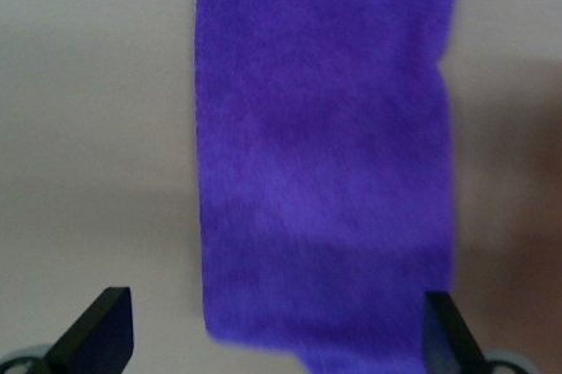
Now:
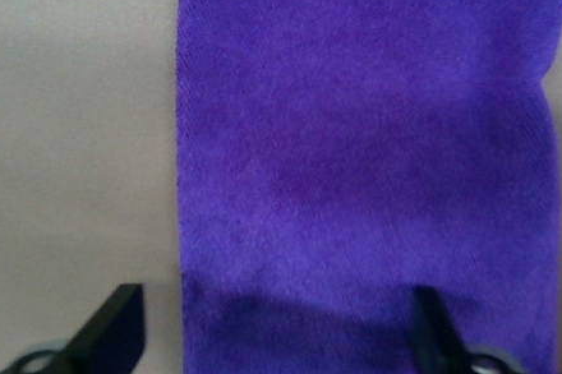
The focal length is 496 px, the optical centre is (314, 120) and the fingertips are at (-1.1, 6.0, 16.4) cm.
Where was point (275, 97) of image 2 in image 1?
[262, 72]
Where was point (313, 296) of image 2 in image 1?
[289, 203]
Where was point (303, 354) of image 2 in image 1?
[283, 245]
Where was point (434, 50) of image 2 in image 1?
[368, 39]
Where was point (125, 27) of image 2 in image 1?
[158, 24]
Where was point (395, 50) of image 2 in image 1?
[342, 39]
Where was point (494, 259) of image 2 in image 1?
[408, 177]
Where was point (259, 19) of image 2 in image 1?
[251, 19]
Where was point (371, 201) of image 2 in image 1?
[326, 140]
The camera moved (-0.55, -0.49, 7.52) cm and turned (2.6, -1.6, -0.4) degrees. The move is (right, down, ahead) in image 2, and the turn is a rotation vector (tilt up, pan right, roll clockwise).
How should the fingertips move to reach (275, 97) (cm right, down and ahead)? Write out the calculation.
In image 1: (262, 72)
Lens distortion: small
With the camera's turn undone = (262, 72) rotated by (-2.6, 1.6, 0.4) degrees = (276, 94)
Shift in y = 94 - 97 = -3 px, too small to triangulate
Depth by eye ≈ 15.1 cm
Right of the camera = (x - centre x) * depth / focal length = (275 - 314) * 15.1 / 496 = -1.2 cm
Down from the camera = (y - centre y) * depth / focal length = (97 - 120) * 15.1 / 496 = -0.7 cm
Offset = (right, down, depth) - fingertips = (-1.2, -0.7, 15.1) - (-1.1, 6.0, 16.4) = (-0.1, -6.7, -1.3) cm
Between the fingers? no
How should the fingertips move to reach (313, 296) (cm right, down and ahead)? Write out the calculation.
In image 1: (289, 203)
Lens distortion: small
With the camera's turn undone = (289, 203) rotated by (-2.6, 1.6, 0.4) degrees = (302, 226)
Shift in y = 226 - 296 = -70 px
Pixels from centre = 226 - 120 = 106 px
Depth = (focal length * move down - pixels from centre * move ahead) / shift = (496 * (-0.49) - 106 * 7.52) / (-70) = (-243.04 - 797.12) / (-70) = -1040.16 / (-70) = 14.9 cm
Right of the camera = (x - centre x) * depth / focal length = (313 - 314) * 14.9 / 496 = 0.0 cm
Down from the camera = (y - centre y) * depth / focal length = (296 - 120) * 14.9 / 496 = 5.3 cm
Offset = (right, down, depth) - fingertips = (0.0, 5.3, 14.9) - (-1.1, 6.0, 16.4) = (1.1, -0.7, -1.5) cm
Between the fingers? yes
